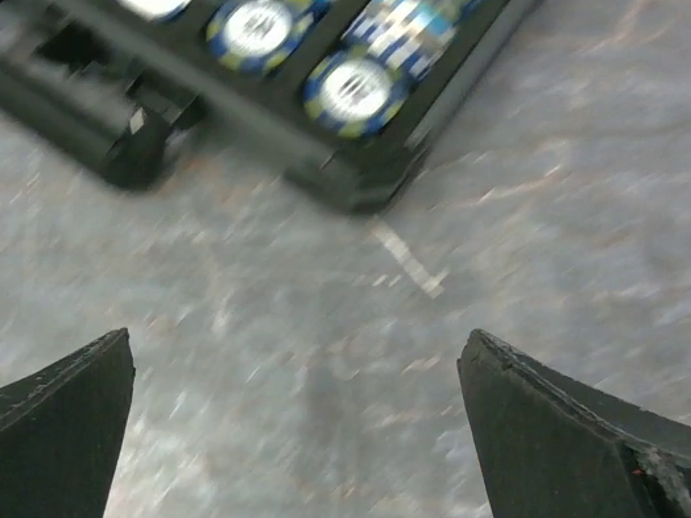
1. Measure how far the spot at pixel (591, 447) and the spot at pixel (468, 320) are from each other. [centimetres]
18.2
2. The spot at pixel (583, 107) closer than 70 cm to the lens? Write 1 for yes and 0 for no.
1
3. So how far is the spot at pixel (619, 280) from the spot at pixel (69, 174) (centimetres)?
27.4
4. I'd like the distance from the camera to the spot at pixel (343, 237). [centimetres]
27.6
